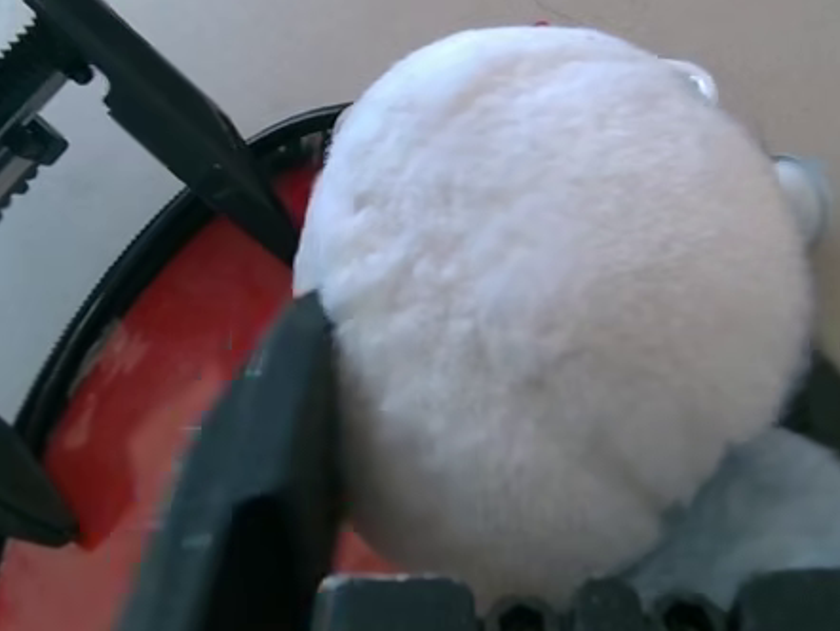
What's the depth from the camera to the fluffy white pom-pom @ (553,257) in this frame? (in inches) 3.6
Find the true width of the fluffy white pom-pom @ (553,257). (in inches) 2.4
